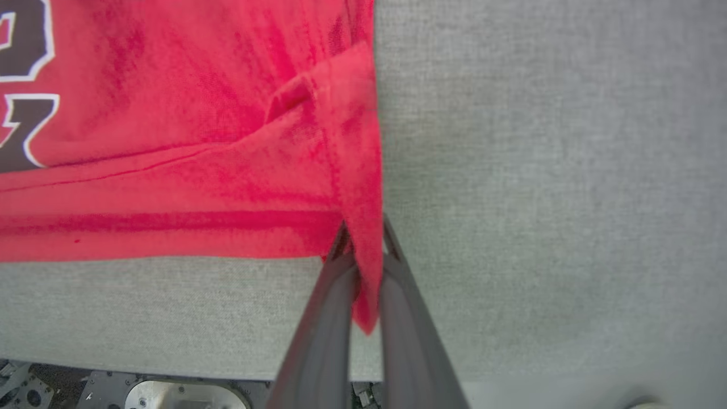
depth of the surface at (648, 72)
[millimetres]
Approx. 111 mm
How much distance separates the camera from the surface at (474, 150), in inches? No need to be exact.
Approx. 4 in
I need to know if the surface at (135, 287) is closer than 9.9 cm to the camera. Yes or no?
No
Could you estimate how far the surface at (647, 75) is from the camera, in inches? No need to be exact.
Approx. 4 in
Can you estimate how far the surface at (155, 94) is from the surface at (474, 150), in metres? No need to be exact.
Approx. 0.13 m
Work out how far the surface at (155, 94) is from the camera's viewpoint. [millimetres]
Approx. 113 mm
